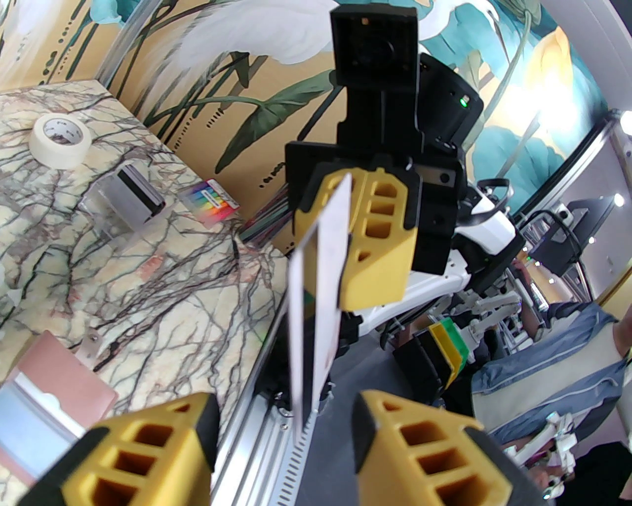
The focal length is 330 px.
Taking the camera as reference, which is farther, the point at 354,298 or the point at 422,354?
the point at 422,354

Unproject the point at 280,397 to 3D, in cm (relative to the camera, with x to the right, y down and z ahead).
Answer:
(-0.8, 22.2, 44.1)

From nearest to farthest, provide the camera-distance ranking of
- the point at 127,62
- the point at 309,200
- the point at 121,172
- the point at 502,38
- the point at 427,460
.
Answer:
the point at 427,460 → the point at 309,200 → the point at 121,172 → the point at 502,38 → the point at 127,62

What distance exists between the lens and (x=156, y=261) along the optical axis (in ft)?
1.54

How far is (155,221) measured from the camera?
52.2 centimetres

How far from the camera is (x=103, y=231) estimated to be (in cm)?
42.8

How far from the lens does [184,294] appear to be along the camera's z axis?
1.536ft

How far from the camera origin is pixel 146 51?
665mm

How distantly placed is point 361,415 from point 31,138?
0.58 m

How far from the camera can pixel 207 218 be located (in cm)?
62.6

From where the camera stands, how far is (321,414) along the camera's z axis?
485 millimetres

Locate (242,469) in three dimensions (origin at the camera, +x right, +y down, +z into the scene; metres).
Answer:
(-0.053, 0.278, 0.330)

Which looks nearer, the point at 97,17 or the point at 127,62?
the point at 97,17

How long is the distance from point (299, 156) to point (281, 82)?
21.94 inches

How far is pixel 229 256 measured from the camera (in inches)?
23.82

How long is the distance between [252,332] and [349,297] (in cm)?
42.5

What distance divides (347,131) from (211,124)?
0.61m
